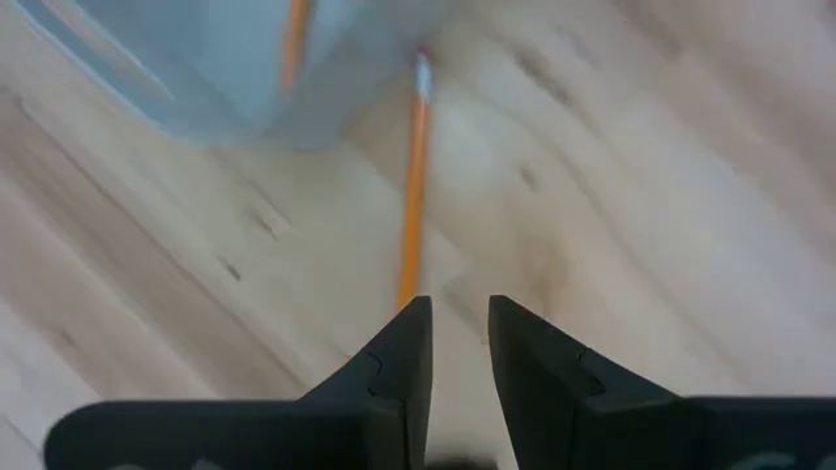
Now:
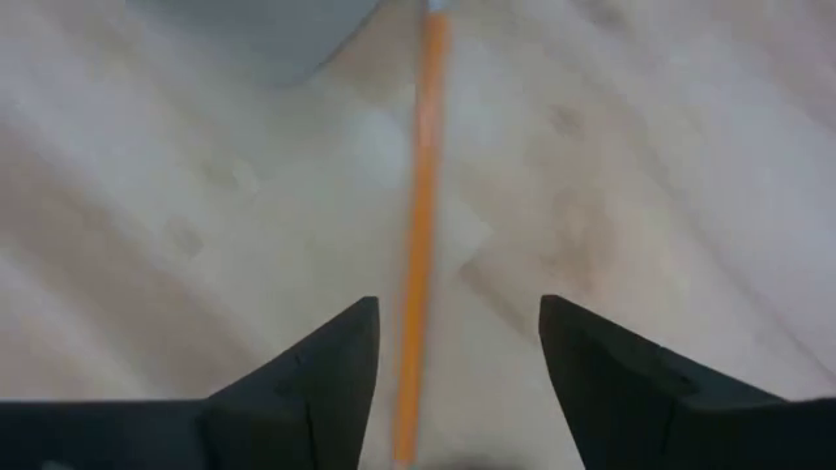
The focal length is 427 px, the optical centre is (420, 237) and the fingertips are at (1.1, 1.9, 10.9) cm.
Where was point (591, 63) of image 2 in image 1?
[549, 130]
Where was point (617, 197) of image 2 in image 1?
[572, 236]
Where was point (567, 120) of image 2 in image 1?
[530, 175]
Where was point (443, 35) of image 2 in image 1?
[427, 118]
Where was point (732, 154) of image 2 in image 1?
[666, 203]
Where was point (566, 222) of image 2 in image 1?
[530, 256]
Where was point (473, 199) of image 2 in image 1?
[455, 238]
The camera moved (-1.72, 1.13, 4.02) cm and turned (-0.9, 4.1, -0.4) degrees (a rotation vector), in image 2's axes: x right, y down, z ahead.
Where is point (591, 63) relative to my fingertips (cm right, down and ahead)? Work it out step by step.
In image 1: (549, 130)
Lens distortion: small
Without the rotation = (549, 130) rotated by (0.9, -4.1, 0.4) degrees = (518, 126)
Shift in x = 518 - 591 = -73 px
Pixels from centre = 518 - 420 = 98 px
Depth = (focal length · move right - pixels from centre · move ahead) / shift = (427 · (-1.72) - 98 · 4.02) / (-73) = (-734.44 - 393.96) / (-73) = -1128.4 / (-73) = 15.5 cm
Right of the camera = (x - centre x) · depth / focal length = (591 - 420) · 15.5 / 427 = 6.2 cm
Down from the camera = (y - centre y) · depth / focal length = (63 - 237) · 15.5 / 427 = -6.3 cm
From the fingertips = (right, down, depth) - fingertips = (6.2, -6.3, 15.5) - (1.1, 1.9, 10.9) = (5.1, -8.2, 4.6) cm
If I closed now, would that point be between the fingertips? no
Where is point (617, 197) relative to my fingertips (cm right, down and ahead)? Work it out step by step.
In image 1: (572, 236)
Lens distortion: small
Without the rotation = (572, 236) rotated by (0.9, -4.1, 0.4) degrees = (538, 230)
Shift in x = 538 - 617 = -79 px
Pixels from centre = 538 - 420 = 118 px
Depth = (focal length · move right - pixels from centre · move ahead) / shift = (427 · (-1.72) - 118 · 4.02) / (-79) = (-734.44 - 474.36) / (-79) = -1208.8 / (-79) = 15.3 cm
Right of the camera = (x - centre x) · depth / focal length = (617 - 420) · 15.3 / 427 = 7.1 cm
Down from the camera = (y - centre y) · depth / focal length = (197 - 237) · 15.3 / 427 = -1.4 cm
From the fingertips = (right, down, depth) - fingertips = (7.1, -1.4, 15.3) - (1.1, 1.9, 10.9) = (6.0, -3.3, 4.4) cm
If I closed now, would that point be between the fingertips? no
